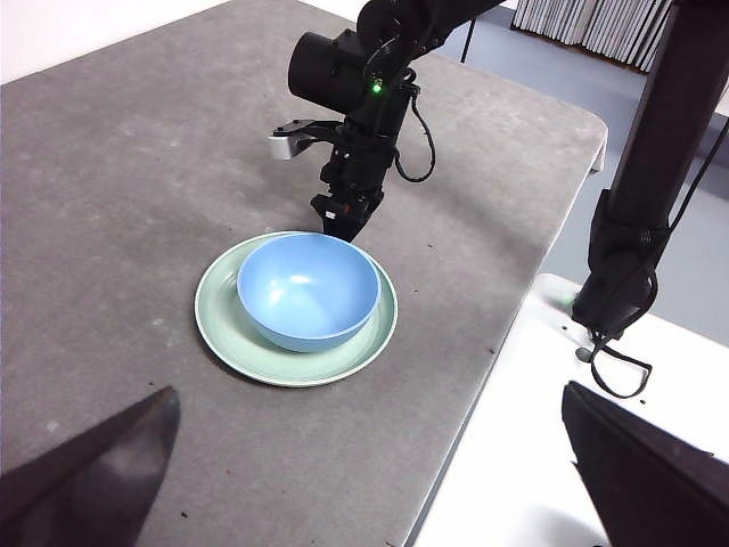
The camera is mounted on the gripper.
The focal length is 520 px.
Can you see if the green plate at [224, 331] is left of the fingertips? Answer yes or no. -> Yes
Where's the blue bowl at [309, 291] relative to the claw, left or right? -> left
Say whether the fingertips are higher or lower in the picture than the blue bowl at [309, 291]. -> Lower
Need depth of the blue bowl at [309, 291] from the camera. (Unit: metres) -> 0.555
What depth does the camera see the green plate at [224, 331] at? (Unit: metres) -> 0.499
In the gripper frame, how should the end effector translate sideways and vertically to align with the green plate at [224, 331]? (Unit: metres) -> left: 0.144 and down: 0.155
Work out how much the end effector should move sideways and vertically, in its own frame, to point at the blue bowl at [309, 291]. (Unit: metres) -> left: 0.070 and down: 0.141
